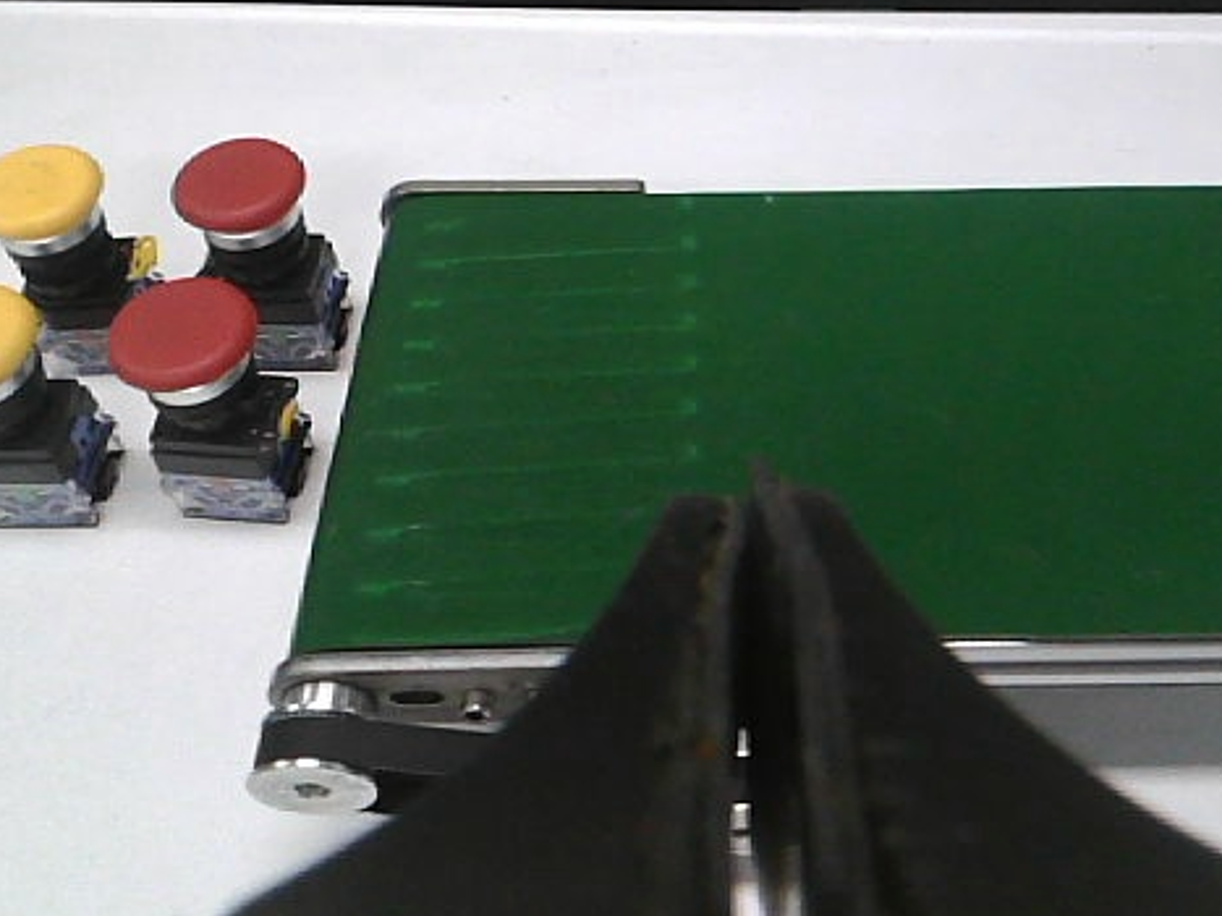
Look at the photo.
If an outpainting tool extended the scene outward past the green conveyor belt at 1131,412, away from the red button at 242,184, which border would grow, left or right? right
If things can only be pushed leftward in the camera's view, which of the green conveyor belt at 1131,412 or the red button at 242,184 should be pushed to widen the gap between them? the red button
